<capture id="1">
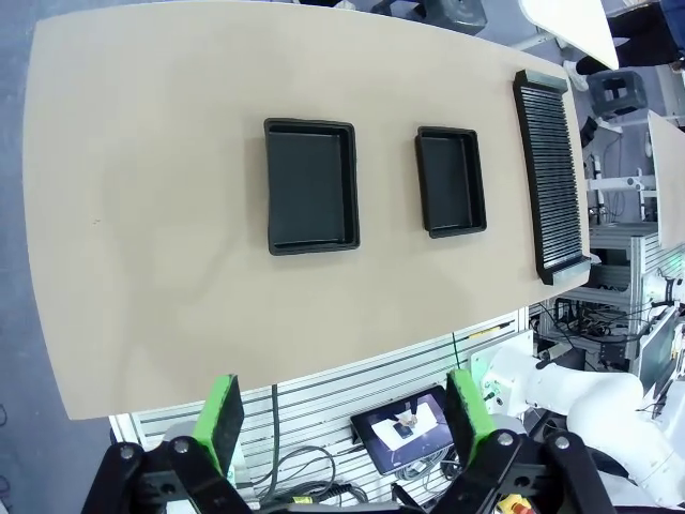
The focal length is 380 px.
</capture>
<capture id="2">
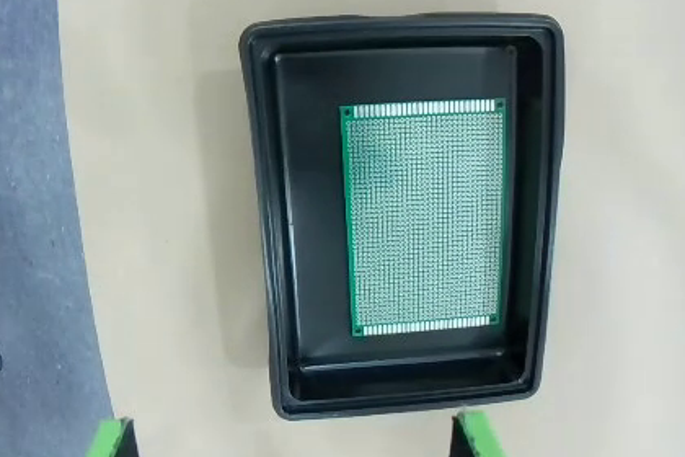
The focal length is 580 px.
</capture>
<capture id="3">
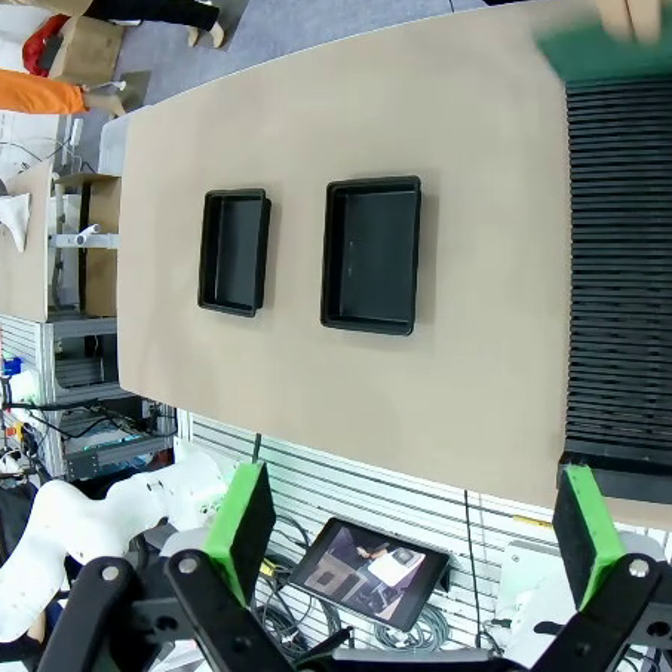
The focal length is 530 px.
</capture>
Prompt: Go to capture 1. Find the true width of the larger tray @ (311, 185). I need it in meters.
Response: Around 0.131 meters.

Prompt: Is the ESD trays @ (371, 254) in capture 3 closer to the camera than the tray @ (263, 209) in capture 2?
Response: No.

